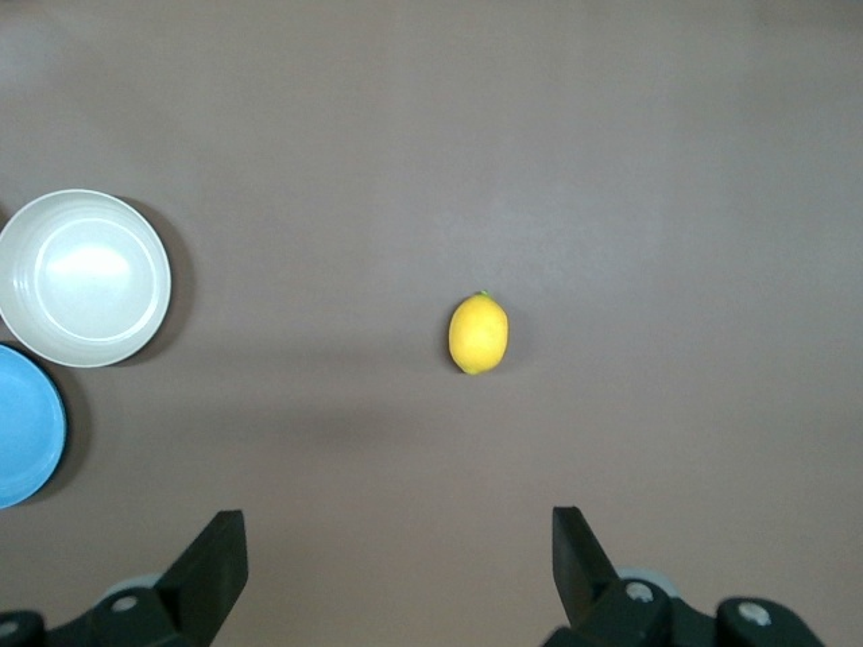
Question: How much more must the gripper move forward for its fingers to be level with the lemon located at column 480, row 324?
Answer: 15.5 in.

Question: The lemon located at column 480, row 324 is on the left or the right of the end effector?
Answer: Right.

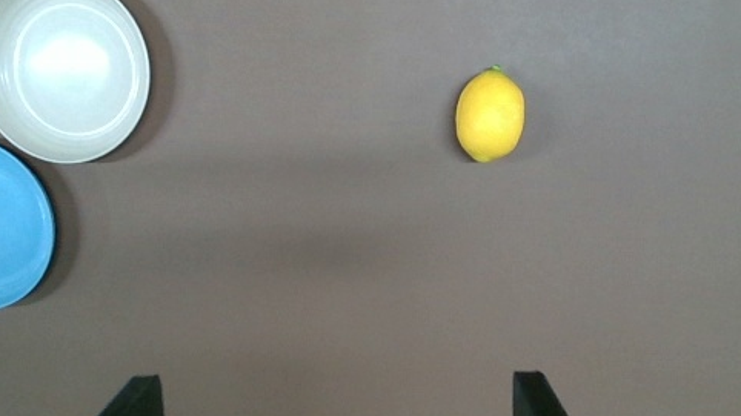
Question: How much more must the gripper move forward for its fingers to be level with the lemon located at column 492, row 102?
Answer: 15.5 in.

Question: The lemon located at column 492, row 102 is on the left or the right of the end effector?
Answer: Right.

